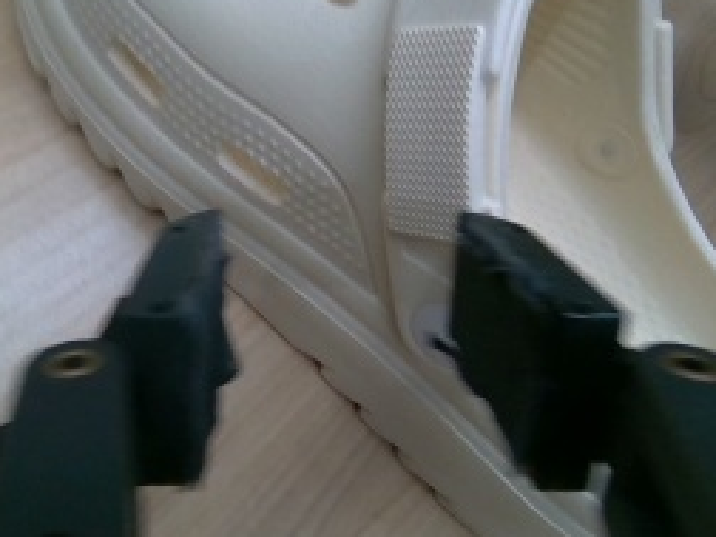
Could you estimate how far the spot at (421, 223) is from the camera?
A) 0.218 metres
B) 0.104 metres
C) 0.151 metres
B) 0.104 metres
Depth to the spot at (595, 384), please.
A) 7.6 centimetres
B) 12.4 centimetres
A) 7.6 centimetres
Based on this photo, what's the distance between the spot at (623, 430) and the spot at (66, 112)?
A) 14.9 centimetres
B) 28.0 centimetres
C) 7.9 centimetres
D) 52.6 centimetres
A) 14.9 centimetres
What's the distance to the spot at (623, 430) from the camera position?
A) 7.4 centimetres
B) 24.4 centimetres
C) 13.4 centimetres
A) 7.4 centimetres
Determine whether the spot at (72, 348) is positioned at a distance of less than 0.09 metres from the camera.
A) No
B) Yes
B) Yes
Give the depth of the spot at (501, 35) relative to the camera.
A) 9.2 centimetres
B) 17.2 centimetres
A) 9.2 centimetres
